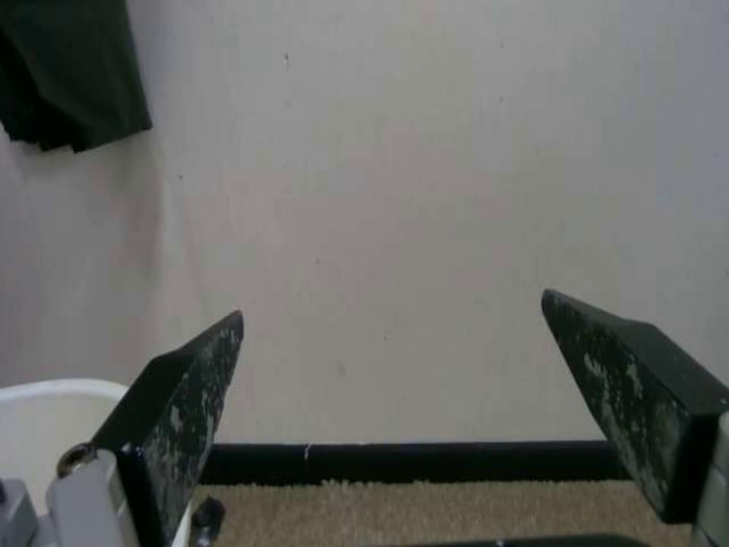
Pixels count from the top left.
Out of the spot at pixel (345, 406) and the spot at pixel (86, 33), which one is the farther away?
spot at pixel (345, 406)
How much is the distance from the spot at pixel (71, 35) to the spot at pixel (482, 373), in cm? Leave out the unit.
57.5
I'm trying to tell which is farther from the camera, the spot at pixel (472, 162) or the spot at pixel (482, 373).
spot at pixel (482, 373)
Which is farther out, the spot at pixel (629, 225) or the spot at pixel (71, 35)?
spot at pixel (629, 225)
What's the distance from my viewpoint to the spot at pixel (478, 122), in cm? Leave out the unit.
42.1
